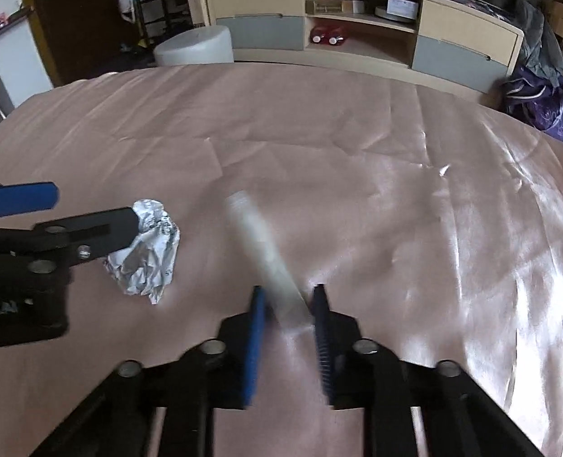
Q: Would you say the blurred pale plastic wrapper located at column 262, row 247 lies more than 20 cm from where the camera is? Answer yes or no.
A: No.
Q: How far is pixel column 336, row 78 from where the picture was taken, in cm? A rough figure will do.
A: Maybe 26 cm.
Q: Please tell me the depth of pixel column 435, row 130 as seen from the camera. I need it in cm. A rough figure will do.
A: It's roughly 20 cm from the lens.
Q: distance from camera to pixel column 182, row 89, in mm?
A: The depth is 263 mm.
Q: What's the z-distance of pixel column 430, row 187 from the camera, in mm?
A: Close to 166 mm.
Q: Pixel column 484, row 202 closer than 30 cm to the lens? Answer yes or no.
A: Yes.
